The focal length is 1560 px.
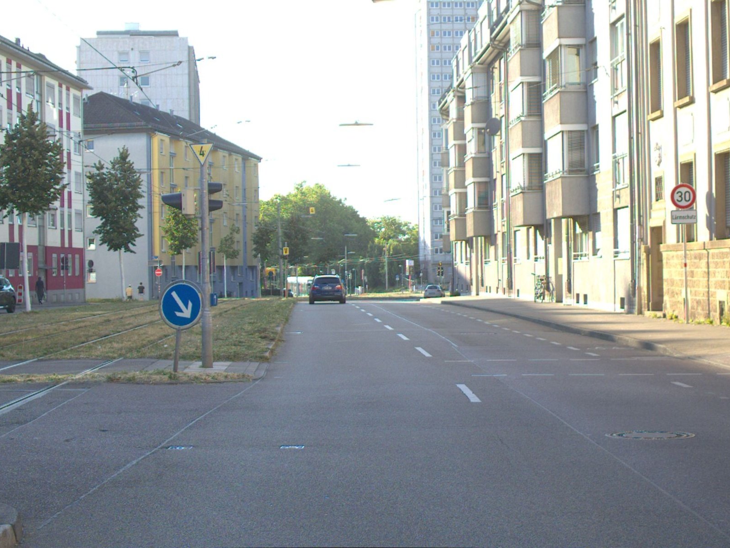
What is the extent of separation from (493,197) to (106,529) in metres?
70.7

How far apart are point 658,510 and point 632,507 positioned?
0.74 feet

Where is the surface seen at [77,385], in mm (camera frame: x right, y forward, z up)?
(-3659, 19840, -1404)

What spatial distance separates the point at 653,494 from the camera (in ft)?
34.4

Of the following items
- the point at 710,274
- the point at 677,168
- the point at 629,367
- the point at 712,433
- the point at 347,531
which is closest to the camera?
the point at 347,531

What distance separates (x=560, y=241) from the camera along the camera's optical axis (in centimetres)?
5943

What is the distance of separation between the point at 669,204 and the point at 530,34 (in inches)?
888

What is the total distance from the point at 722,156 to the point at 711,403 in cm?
1866

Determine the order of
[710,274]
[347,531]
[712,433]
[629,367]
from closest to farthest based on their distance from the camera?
1. [347,531]
2. [712,433]
3. [629,367]
4. [710,274]

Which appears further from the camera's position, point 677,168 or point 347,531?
point 677,168

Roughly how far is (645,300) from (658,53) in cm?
675

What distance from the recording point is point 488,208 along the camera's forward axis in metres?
79.0

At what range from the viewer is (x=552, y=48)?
60051mm

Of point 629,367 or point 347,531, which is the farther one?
point 629,367

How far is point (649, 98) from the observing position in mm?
42846

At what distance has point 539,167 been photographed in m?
60.1

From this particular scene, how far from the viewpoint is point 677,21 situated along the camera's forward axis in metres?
39.5

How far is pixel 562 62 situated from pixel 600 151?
4.53 m

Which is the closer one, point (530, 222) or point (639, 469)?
point (639, 469)

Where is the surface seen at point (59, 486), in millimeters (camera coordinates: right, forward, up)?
(-2066, 10539, -1425)

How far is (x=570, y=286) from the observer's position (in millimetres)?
57867

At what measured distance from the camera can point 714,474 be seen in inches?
449

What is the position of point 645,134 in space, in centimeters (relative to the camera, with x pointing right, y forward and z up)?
(774, 4315, 382)
